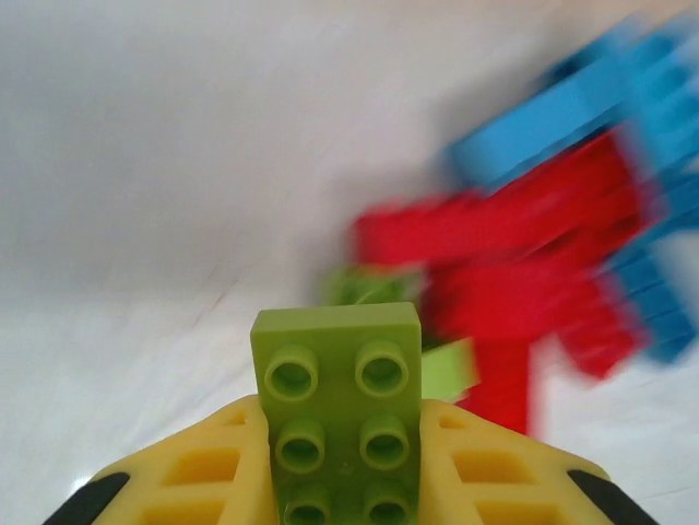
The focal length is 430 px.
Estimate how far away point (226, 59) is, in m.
0.168
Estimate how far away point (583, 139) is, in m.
0.186
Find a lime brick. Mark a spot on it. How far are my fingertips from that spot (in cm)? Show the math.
Where the fingertips would meet: pixel (346, 426), depth ≈ 9.3 cm
Lime brick: pixel (335, 366), depth ≈ 7.8 cm
Forward = object depth - fingertip depth = 7.8 - 9.3 = -1.5 cm
Right of the fingertips ≈ -0.2 cm
Down from the fingertips ≈ -1.6 cm
Straight-line distance = √(forward² + right² + down²) = √((-1.5)² + (-0.2)² + (-1.6)²) = 2.2 cm
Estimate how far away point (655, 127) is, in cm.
18.3
